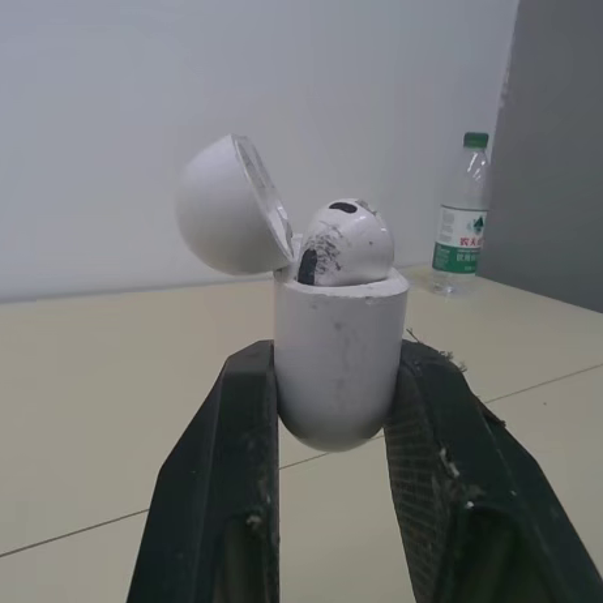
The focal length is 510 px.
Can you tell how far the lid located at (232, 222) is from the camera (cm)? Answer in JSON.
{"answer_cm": 7}

